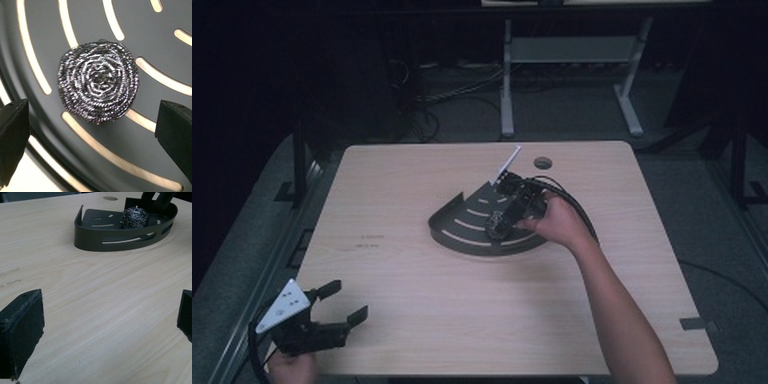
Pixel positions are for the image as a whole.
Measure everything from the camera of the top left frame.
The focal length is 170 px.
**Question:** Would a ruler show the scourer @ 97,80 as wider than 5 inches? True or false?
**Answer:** false

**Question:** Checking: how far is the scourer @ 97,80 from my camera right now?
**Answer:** 5 inches

